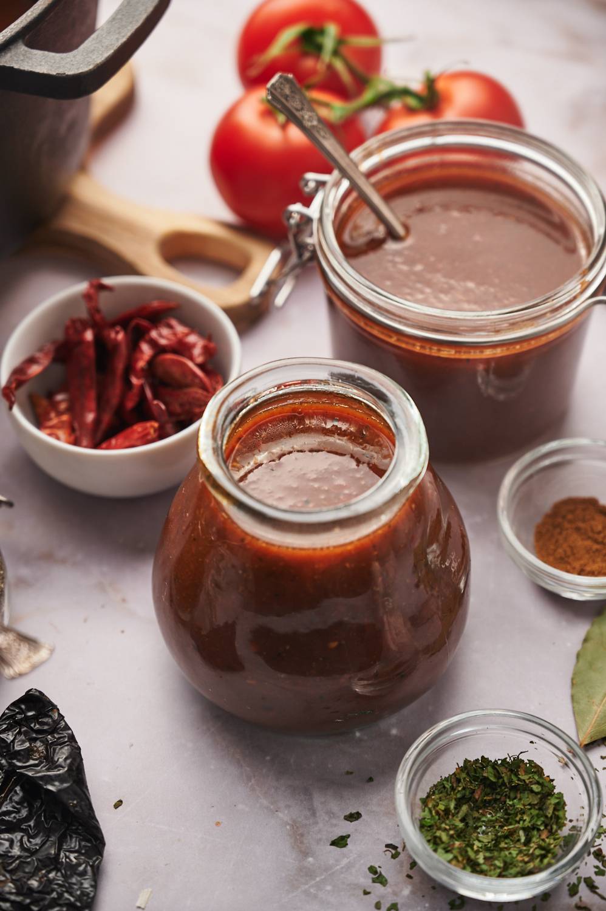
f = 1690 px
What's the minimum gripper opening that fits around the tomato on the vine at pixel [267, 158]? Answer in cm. Approx. 5.9 cm.
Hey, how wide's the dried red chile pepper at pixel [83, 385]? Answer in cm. Approx. 1.0 cm.
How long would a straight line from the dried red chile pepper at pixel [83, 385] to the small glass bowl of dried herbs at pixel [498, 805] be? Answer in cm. Approx. 20.5 cm.
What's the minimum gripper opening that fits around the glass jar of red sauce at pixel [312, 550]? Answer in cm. Approx. 9.2 cm.
